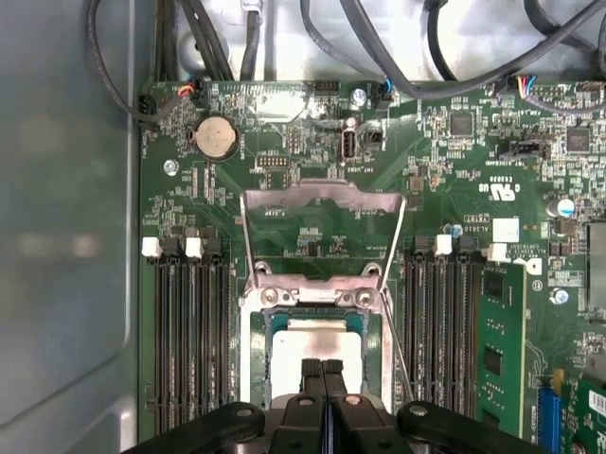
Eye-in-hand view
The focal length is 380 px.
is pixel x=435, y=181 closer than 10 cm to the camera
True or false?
False
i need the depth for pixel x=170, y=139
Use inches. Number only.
7.5
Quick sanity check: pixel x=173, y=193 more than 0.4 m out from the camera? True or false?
False
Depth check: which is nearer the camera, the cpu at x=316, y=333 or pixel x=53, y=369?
pixel x=53, y=369
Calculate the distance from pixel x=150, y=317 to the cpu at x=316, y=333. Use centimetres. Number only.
8.4
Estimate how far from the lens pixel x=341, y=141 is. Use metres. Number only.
0.180
